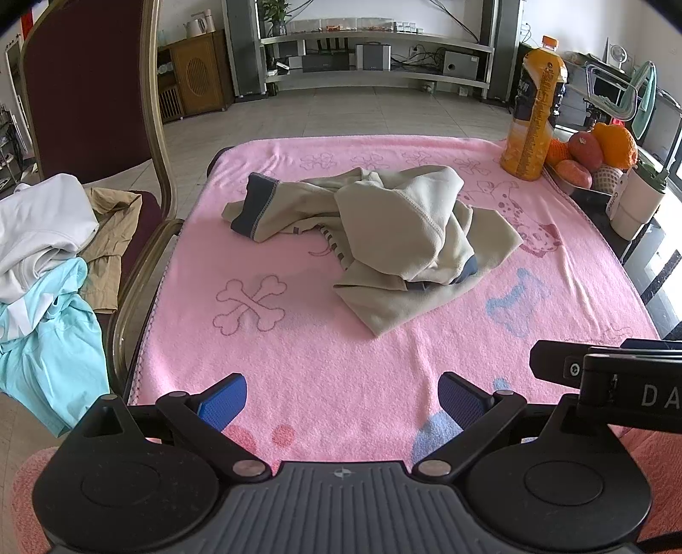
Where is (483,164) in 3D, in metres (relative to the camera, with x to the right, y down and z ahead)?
(0.268, -0.263, 0.532)

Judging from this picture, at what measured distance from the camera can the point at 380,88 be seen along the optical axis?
6.396 ft

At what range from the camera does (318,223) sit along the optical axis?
0.396 metres

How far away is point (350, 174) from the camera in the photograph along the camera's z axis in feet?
1.278

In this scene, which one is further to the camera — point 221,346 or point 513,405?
point 221,346

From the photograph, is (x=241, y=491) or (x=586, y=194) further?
(x=586, y=194)

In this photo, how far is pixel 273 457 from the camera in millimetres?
240

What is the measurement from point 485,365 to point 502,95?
2445 millimetres

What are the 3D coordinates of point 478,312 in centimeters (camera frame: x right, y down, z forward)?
(14.6, 1.3, 32.6)

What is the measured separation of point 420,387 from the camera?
0.278 m

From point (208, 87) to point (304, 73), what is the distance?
0.676 metres

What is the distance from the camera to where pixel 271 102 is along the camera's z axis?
1.841 m

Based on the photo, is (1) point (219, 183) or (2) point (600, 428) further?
(1) point (219, 183)

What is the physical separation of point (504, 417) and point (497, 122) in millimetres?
2187

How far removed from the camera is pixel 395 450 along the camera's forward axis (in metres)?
0.240

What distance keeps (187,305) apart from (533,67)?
0.633 m

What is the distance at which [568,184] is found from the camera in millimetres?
451

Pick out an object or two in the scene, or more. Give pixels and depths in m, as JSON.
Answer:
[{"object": "pink towel", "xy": [323, 362], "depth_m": 0.295}, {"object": "crumpled beige garment", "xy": [383, 238], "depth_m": 0.299}]
